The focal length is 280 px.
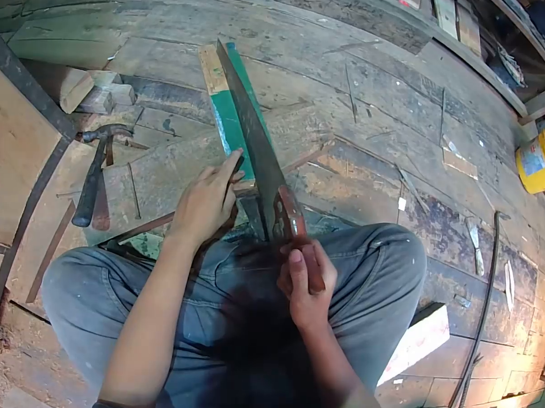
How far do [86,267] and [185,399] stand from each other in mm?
233

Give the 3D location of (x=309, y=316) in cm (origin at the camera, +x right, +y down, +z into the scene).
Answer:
(5.0, 13.8, 32.7)

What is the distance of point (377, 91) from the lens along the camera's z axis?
78.4 cm

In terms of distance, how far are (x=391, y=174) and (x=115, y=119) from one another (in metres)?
0.740

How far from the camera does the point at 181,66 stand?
67.5cm

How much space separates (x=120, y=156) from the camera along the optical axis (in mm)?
568

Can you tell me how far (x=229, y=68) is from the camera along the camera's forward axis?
0.525 m

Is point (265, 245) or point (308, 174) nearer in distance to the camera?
point (265, 245)

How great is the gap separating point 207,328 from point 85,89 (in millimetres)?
558

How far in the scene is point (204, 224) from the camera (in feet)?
1.258

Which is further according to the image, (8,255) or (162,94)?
(162,94)

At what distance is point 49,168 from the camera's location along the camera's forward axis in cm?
47.1

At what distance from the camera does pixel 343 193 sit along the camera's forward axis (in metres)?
0.668

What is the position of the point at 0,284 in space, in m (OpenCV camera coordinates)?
(-0.601, 0.168, 0.378)

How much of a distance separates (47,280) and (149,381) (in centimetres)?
20.3

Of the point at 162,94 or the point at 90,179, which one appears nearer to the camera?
the point at 90,179

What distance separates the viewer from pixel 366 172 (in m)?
0.705

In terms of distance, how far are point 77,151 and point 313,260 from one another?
554 millimetres

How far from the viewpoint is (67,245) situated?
0.495 metres

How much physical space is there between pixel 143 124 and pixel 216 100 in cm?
21.2

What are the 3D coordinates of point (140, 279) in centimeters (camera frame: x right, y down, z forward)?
(-19.0, 11.0, 36.1)
